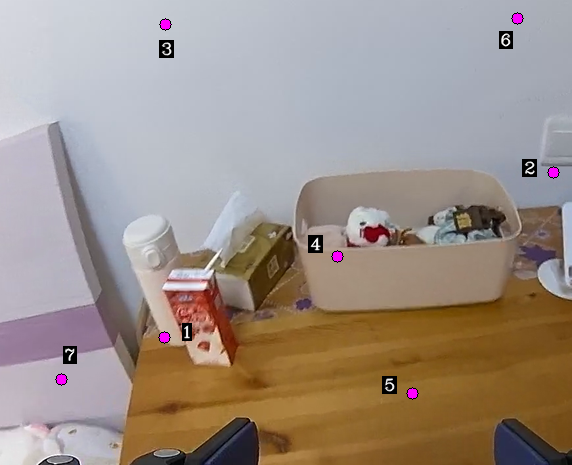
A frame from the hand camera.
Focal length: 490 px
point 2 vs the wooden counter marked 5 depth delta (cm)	24
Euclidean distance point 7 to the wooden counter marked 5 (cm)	63
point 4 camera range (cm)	59
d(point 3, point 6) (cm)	51
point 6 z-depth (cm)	64
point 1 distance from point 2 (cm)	68
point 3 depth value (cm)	65
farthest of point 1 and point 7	point 7
